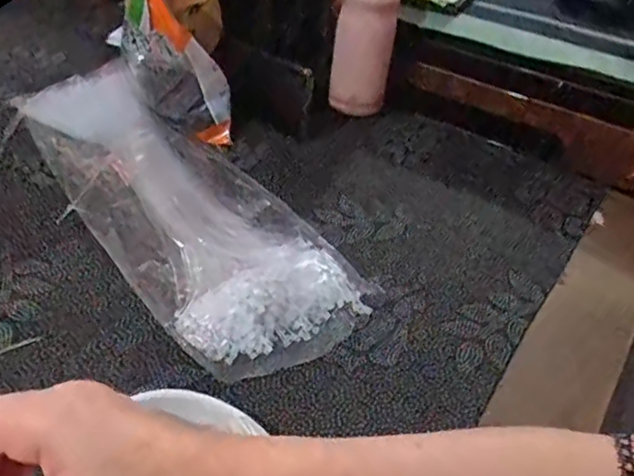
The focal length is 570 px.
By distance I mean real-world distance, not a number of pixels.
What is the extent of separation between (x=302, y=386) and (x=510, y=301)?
180 millimetres

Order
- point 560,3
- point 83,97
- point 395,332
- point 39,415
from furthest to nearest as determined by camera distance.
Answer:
point 560,3, point 83,97, point 395,332, point 39,415

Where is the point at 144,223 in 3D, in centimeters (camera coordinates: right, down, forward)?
(-14.6, -1.2, 48.9)

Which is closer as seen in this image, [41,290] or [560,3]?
[41,290]

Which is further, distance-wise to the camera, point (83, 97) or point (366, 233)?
point (83, 97)

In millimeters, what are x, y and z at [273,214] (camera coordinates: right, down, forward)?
(-37, -20, 484)

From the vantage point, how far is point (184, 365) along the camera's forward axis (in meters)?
0.386

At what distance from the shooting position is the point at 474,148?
632 mm

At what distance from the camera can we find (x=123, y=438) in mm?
226

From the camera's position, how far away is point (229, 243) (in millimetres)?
464

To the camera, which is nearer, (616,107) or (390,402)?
(390,402)

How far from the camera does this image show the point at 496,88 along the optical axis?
629mm

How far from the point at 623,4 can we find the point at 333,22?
373 mm

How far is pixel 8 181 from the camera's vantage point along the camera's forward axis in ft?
1.746

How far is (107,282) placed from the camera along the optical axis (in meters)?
0.439

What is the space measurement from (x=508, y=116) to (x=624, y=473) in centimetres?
45.5

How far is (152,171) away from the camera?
532 millimetres

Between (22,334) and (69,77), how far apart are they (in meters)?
0.375

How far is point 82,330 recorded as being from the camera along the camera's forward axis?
409mm

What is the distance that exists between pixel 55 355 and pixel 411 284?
263 millimetres

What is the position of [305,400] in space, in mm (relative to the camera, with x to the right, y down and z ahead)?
(-7, 106, 375)

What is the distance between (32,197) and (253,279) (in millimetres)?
240

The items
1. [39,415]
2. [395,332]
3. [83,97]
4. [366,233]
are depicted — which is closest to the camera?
[39,415]
